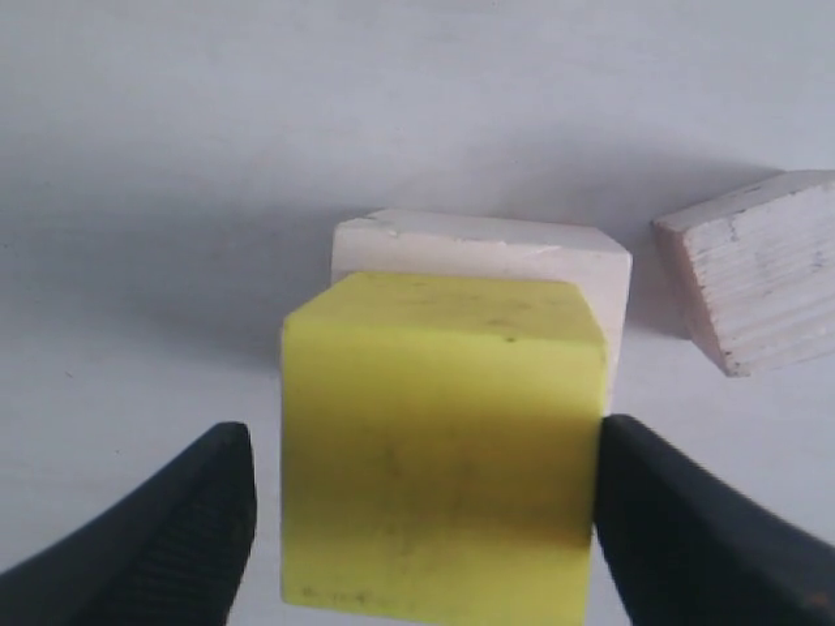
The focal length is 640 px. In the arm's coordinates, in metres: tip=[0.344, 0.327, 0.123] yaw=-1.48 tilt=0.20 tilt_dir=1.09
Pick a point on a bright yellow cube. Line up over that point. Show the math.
Bright yellow cube: pixel (445, 398)
Spot straight below the gripper: (424, 464)
Gap right in the picture ≈ 0.003 m
Gap up in the picture ≈ 0.013 m
Picture right, in the arm's axes = (cos(yaw), sin(yaw)) = (cos(-1.48), sin(-1.48)) = (0.091, -0.996)
Picture up, in the arm's axes = (-sin(yaw), cos(yaw)) = (0.996, 0.091)
Move = gap right × picture right + gap up × picture up = 0.003 × (0.091, -0.996) + 0.013 × (0.996, 0.091) = (0.013, -0.002) m
New position = tip + move = (0.344, 0.327) + (0.013, -0.002) = (0.357, 0.325) m
Length of the move = √(0.013² + (-0.002)²) = 0.013 m
Lined up before the move (within 0.02 m)? 0.013 < 0.02, so yes
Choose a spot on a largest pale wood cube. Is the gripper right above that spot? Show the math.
Largest pale wood cube: pixel (749, 254)
Spot straight below the gripper: (424, 464)
Gap right in the picture ≈ 0.083 m
Gap up in the picture ≈ 0.026 m
Picture right, in the arm's axes = (cos(yaw), sin(yaw)) = (cos(-1.48), sin(-1.48)) = (0.091, -0.996)
Picture up, in the arm's axes = (-sin(yaw), cos(yaw)) = (0.996, 0.091)
Move = gap right × picture right + gap up × picture up = 0.083 × (0.091, -0.996) + 0.026 × (0.996, 0.091) = (0.033, -0.080) m
New position = tip + move = (0.344, 0.327) + (0.033, -0.080) = (0.377, 0.247) m
Length of the move = √(0.033² + (-0.080)²) = 0.087 m
Lined up (within 0.02 m)? 0.087 ≥ 0.02, so no
